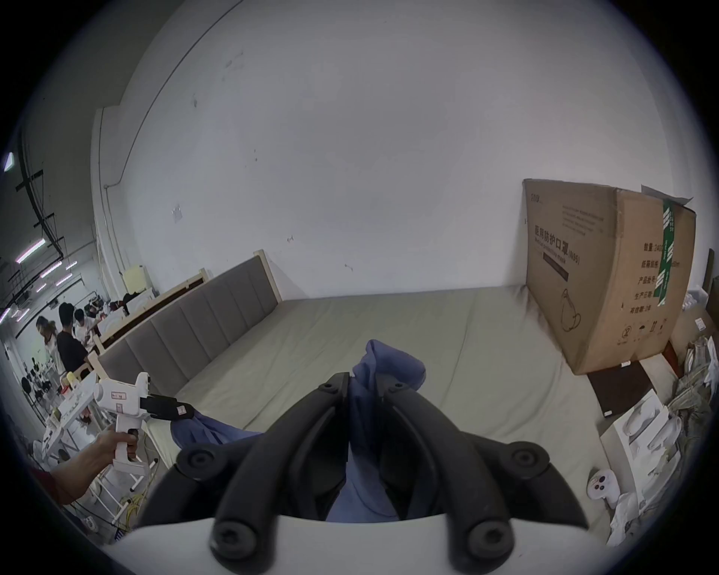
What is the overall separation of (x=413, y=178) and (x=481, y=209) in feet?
1.10

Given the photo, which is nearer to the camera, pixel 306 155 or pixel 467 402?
pixel 467 402

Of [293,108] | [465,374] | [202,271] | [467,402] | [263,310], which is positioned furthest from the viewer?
[202,271]

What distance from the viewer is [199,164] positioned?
3.890ft

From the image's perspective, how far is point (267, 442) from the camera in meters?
0.05

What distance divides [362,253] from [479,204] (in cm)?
62.1

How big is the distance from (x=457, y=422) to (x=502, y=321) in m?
0.45

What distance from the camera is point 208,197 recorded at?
1285 millimetres

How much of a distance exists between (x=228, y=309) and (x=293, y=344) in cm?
47.3

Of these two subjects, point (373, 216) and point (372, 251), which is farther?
point (372, 251)

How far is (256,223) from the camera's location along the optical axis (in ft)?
4.05

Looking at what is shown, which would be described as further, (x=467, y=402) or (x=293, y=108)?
(x=293, y=108)

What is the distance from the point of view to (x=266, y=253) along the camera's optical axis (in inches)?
51.62

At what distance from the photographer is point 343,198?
99.0cm

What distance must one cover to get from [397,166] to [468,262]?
21.72 inches

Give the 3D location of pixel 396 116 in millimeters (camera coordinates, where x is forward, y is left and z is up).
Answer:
(727, -163, 754)

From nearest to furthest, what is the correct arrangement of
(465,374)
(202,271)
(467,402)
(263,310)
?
1. (467,402)
2. (465,374)
3. (263,310)
4. (202,271)

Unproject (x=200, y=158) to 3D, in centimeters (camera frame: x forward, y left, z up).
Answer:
(115.7, 125.4, 101.8)

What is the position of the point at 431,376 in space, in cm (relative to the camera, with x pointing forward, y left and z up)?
(55.9, -20.8, -25.6)

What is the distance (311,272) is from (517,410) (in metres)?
1.18

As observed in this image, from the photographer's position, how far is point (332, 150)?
0.89m

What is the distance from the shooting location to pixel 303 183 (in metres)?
1.02

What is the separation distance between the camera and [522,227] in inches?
29.68
